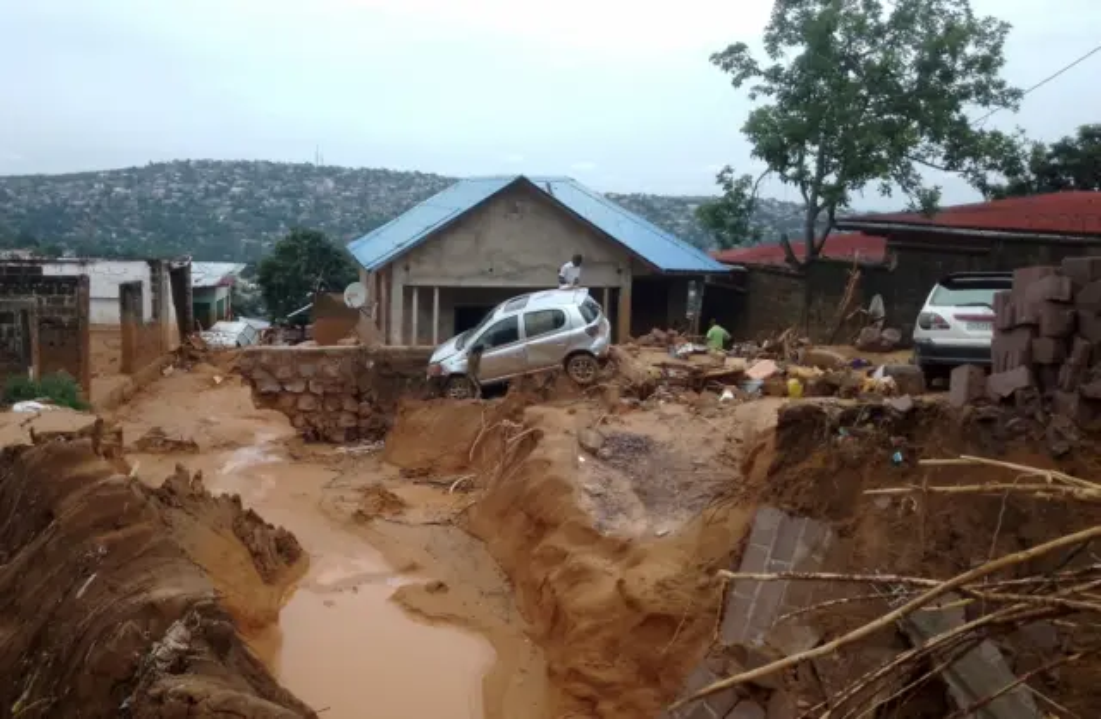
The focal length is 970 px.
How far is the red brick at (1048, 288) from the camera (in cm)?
749.6
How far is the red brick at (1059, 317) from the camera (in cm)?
754.3
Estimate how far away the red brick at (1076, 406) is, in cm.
730.1
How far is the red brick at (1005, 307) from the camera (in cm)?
827.3
